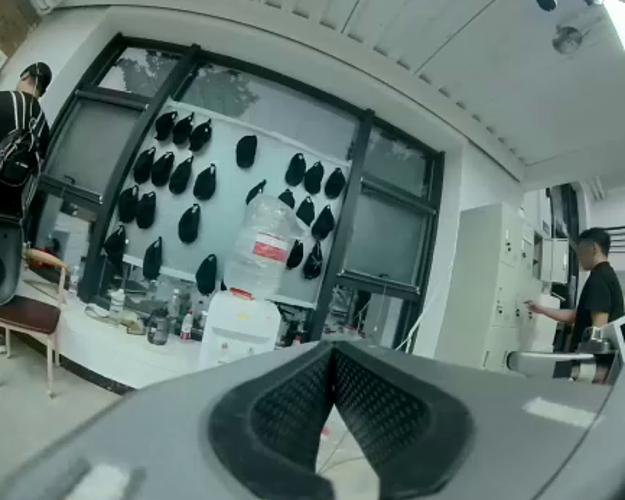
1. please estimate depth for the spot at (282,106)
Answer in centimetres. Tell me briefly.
The spot at (282,106) appears at a camera distance of 165.6 centimetres.
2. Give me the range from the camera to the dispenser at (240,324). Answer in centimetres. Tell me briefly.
From the viewpoint of this photo, the dispenser at (240,324) is 86.3 centimetres away.
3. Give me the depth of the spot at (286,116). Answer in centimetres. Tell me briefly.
The distance from the camera to the spot at (286,116) is 166.5 centimetres.
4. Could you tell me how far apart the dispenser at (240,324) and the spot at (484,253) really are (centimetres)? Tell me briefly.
Between the dispenser at (240,324) and the spot at (484,253), the distance is 167.4 centimetres.
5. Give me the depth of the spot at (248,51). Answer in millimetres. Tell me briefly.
Looking through the camera, the spot at (248,51) is about 1387 millimetres away.
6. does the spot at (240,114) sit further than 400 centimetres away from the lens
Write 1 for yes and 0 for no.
0
